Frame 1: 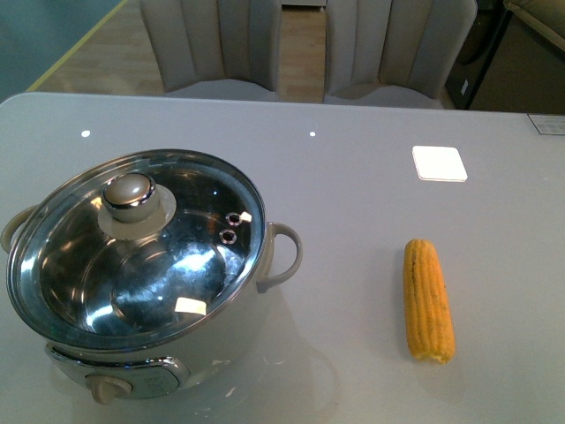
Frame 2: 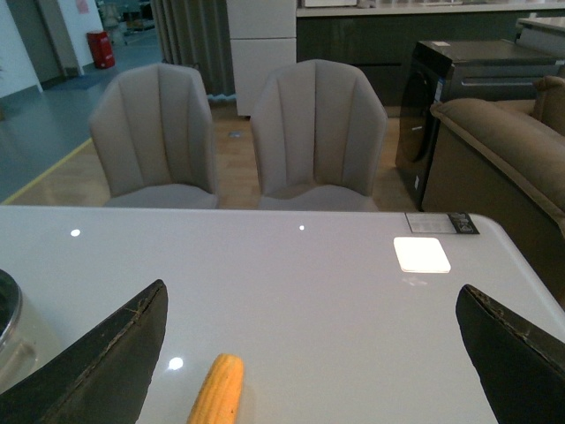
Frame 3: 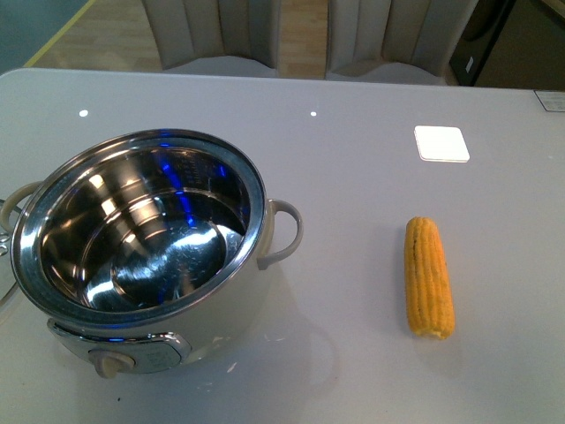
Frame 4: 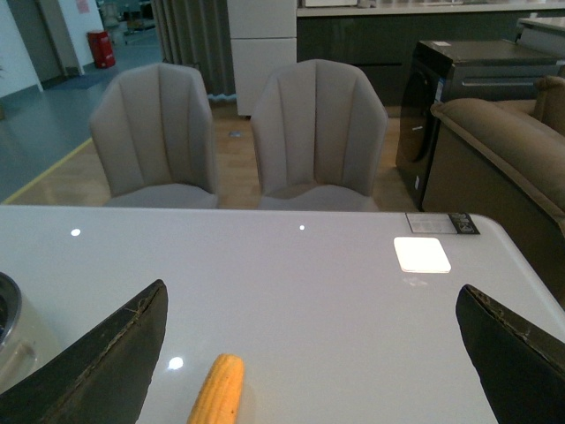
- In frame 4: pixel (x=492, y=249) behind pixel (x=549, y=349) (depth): 59.8cm.
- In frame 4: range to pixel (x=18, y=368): 35.0cm.
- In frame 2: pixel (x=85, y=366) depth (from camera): 6.7cm.
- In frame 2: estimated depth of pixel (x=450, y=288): 58.9cm.
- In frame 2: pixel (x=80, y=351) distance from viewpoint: 7.1cm.
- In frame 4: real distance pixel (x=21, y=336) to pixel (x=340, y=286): 43.8cm.
